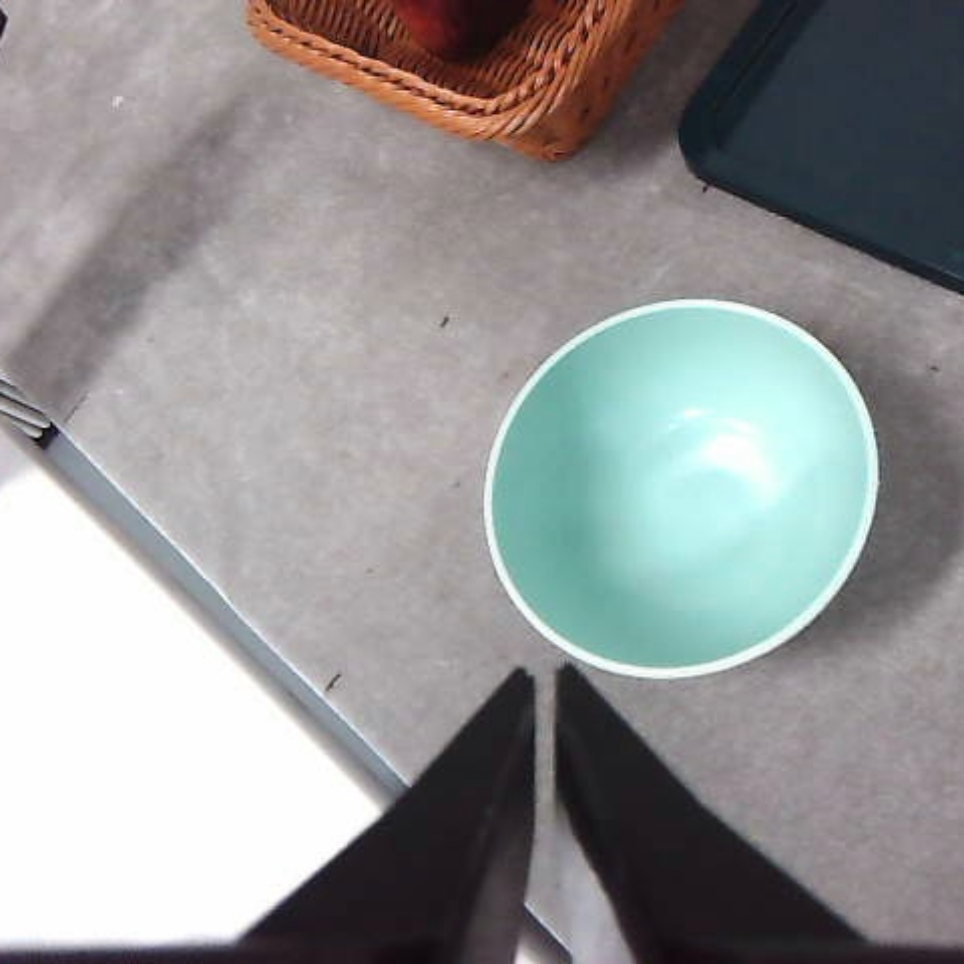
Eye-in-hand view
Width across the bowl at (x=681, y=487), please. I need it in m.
around 0.121m
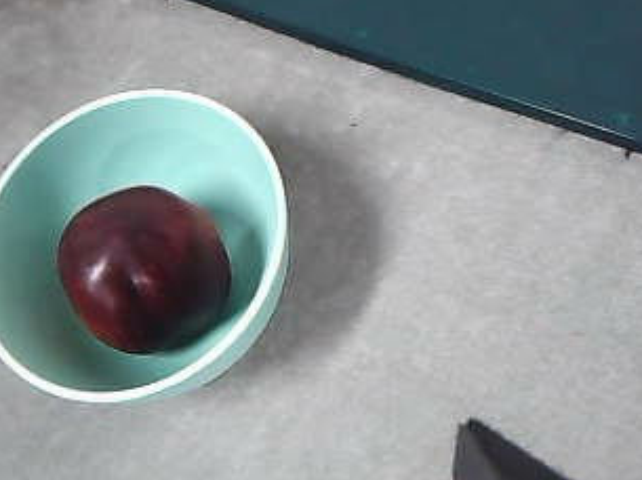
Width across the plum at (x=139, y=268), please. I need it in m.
around 0.060m
